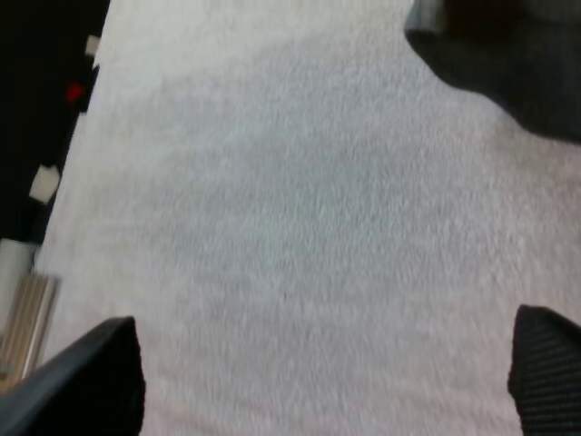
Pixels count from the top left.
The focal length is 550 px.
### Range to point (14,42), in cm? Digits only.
116.8

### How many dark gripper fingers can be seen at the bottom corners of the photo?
Two

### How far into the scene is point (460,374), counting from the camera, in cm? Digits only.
39.1

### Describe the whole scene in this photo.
A pale grey, slightly mottled surface fills most of the blurry view. A dark strip with small white and red spots runs along the left side, with a pale object and a brownish striped one below it, and a dark grey shape is in the upper right. Dark gripper fingers reach in at the two lower corners.

